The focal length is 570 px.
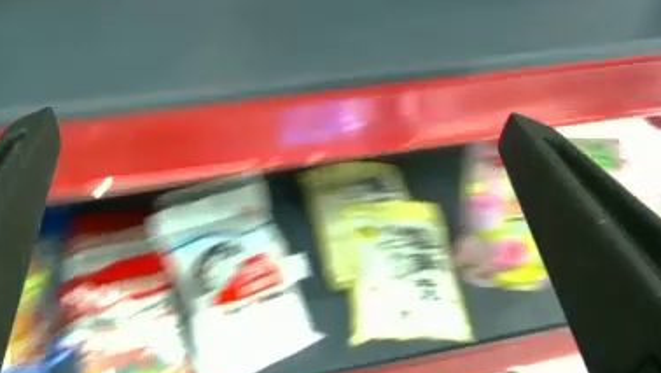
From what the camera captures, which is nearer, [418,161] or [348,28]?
[348,28]

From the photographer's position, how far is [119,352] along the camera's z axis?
586mm

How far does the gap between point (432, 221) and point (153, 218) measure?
0.356m

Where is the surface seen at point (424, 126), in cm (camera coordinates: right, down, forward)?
(5.2, -3.4, 33.9)

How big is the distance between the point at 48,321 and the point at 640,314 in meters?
0.625

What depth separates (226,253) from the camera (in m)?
0.655

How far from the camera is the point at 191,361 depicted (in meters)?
0.605

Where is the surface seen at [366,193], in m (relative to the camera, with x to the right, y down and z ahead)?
(0.045, 0.009, 0.777)

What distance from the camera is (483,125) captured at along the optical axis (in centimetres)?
35.2

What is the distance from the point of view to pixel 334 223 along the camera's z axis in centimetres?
73.6

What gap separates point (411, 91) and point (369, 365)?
0.407 meters

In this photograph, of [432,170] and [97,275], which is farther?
[432,170]

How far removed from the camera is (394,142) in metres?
0.338

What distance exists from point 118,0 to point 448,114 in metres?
0.224

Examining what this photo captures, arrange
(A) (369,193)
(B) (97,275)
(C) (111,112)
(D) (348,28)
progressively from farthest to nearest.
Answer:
(A) (369,193) > (B) (97,275) > (D) (348,28) > (C) (111,112)

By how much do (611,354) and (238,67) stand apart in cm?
25.5

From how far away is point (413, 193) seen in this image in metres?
0.806

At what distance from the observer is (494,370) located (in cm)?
71.6

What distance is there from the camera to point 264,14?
361mm

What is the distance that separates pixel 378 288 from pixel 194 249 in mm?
216

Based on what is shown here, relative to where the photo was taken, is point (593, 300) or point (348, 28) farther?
point (348, 28)

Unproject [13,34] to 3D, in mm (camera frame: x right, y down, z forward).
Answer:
(-196, -94, 325)

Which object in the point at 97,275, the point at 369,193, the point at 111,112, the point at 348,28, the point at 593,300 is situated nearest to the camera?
the point at 593,300
